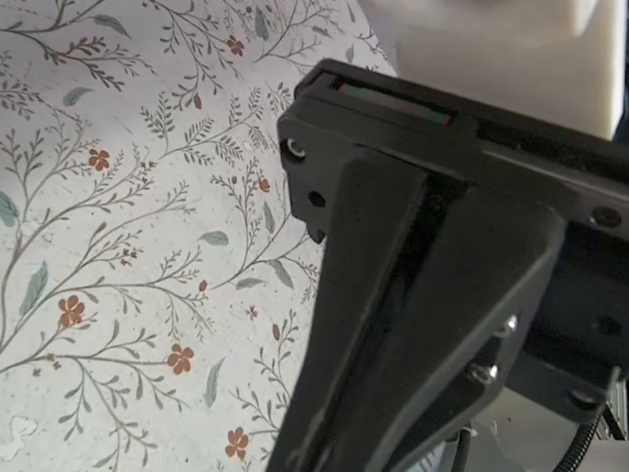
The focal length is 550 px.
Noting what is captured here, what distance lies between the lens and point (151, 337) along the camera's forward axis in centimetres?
32.0

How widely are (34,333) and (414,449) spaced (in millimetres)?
214

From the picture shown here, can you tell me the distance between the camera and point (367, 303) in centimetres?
11.6

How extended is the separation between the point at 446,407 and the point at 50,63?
0.955ft

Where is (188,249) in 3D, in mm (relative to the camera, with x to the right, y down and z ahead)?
(-85, 8, 358)

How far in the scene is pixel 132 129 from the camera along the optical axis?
34.7cm

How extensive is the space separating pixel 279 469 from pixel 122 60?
0.315m

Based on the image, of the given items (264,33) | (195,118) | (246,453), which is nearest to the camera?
(246,453)

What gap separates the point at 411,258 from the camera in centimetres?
12.8

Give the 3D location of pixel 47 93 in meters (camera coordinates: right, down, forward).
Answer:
(-0.156, -0.078, 0.307)

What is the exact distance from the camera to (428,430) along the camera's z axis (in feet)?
0.440

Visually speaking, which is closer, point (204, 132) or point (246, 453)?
point (246, 453)

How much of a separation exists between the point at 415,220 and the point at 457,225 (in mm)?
12

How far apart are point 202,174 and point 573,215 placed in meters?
0.299

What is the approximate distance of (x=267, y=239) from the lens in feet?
1.373

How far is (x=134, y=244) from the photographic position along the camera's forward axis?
1.073 feet

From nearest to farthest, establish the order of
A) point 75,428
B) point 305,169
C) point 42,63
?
point 305,169, point 75,428, point 42,63

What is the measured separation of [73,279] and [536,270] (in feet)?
0.826

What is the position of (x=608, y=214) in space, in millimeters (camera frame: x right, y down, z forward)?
(64, -5, 124)

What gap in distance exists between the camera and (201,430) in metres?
0.331

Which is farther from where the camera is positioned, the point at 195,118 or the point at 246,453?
the point at 195,118

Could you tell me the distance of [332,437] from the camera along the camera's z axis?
0.360 ft
